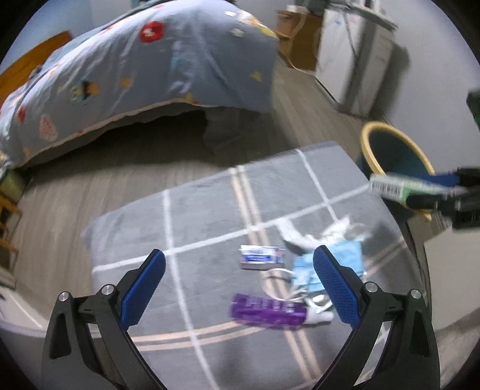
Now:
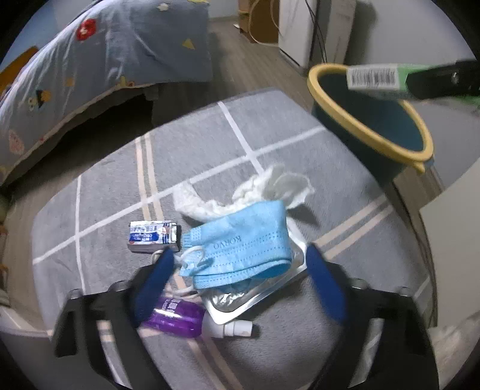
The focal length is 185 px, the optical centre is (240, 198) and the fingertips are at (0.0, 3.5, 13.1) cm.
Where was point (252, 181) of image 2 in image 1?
[336, 225]
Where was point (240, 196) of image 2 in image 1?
[328, 234]
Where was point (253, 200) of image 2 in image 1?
[339, 238]
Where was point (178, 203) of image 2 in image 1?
[287, 235]
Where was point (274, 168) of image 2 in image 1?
[350, 219]
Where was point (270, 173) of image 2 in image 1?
[348, 222]
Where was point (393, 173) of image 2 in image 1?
[407, 216]
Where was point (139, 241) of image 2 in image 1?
[254, 261]
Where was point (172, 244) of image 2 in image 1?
[282, 263]
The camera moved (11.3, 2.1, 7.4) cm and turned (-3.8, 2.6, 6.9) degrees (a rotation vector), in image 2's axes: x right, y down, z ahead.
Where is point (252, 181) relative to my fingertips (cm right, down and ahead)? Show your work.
In image 1: (336, 225)
Lens distortion: too large to triangulate
Depth ≈ 15.7 cm
Right of the camera = (x - centre x) * depth / focal length = (252 - 240) * 15.7 / 185 = 1.0 cm
Down from the camera = (y - centre y) * depth / focal length = (181 - 198) * 15.7 / 185 = -1.4 cm
From the fingertips = (right, down, depth) - fingertips = (1.0, -1.4, 15.7) - (0.0, 3.5, 13.1) = (1.0, -4.9, 2.6) cm
Between the fingers? no
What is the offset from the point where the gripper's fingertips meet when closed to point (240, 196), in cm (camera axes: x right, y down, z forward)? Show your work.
In image 1: (328, 234)
Lens distortion: too large to triangulate
Depth ≈ 15.6 cm
Right of the camera = (x - centre x) * depth / focal length = (240 - 240) * 15.6 / 185 = 0.0 cm
Down from the camera = (y - centre y) * depth / focal length = (196 - 198) * 15.6 / 185 = -0.2 cm
From the fingertips = (right, down, depth) - fingertips = (0.0, -0.2, 15.6) - (0.0, 3.5, 13.1) = (0.0, -3.7, 2.5) cm
Between the fingers? no
